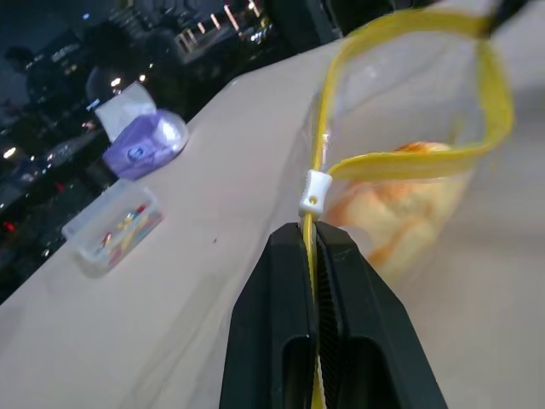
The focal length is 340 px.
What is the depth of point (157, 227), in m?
0.39
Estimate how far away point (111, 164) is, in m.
0.56
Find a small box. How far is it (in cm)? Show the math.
Position in the image: (114, 223)
Endpoints: (80, 254), (148, 190)
Size in pixels = √((148 − 80)² + (254 − 190)²) = 93 px
Real size ≈ 12.5 cm
Distance from the camera = focal length × real size / size in pixels = 340 × 12.5 / 93 = 45.7 cm
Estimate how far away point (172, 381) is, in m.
0.21
